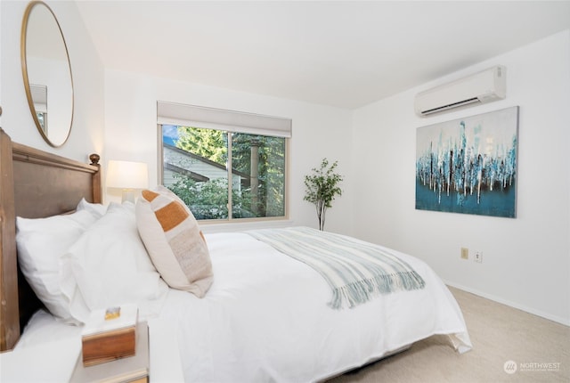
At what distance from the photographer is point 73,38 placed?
6.18ft

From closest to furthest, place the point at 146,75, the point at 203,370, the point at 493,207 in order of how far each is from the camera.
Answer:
the point at 203,370
the point at 493,207
the point at 146,75

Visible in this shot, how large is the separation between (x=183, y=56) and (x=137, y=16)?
2.07 ft

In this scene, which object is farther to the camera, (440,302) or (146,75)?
(146,75)

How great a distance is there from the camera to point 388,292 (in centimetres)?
147

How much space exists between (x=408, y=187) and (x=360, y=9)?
7.64 ft

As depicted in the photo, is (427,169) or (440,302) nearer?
(440,302)

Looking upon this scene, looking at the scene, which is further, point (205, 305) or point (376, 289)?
point (376, 289)

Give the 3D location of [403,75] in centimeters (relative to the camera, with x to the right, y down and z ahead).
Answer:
(138, -134, 306)

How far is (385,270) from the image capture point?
1.53 metres

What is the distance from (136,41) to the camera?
240 cm

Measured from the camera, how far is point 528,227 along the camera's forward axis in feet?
7.95

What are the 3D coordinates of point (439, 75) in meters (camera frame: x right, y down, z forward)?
(1.78, -1.34, 3.06)

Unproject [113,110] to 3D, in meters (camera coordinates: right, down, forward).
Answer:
(-1.94, -0.92, 3.00)

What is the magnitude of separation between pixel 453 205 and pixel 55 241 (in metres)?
3.41

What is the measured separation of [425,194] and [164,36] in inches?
129

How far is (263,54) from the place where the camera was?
263 cm

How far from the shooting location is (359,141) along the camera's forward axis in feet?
14.3

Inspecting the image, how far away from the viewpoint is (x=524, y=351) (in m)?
1.79

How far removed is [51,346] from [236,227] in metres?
2.99

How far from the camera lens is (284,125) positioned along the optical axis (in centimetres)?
395

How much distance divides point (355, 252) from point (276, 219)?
2.32 m

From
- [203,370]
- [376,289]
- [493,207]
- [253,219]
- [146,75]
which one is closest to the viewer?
[203,370]
